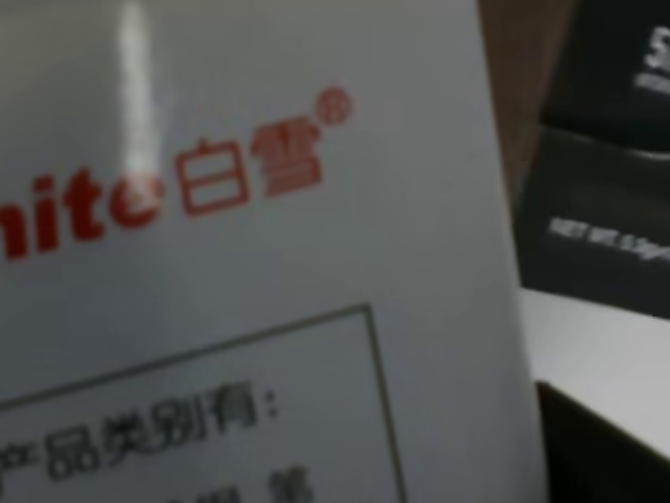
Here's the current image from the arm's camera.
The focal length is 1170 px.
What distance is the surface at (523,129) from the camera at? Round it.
Roughly 0.18 meters from the viewpoint.
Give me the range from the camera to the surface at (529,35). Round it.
0.17 meters or so.
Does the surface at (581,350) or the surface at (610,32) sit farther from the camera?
The surface at (581,350).
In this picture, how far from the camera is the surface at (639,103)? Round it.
Close to 0.18 meters.
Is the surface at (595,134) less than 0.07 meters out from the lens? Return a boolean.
false
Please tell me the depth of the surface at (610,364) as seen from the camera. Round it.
I'd estimate 0.22 meters.
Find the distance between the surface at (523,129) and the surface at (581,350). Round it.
Close to 0.05 meters.
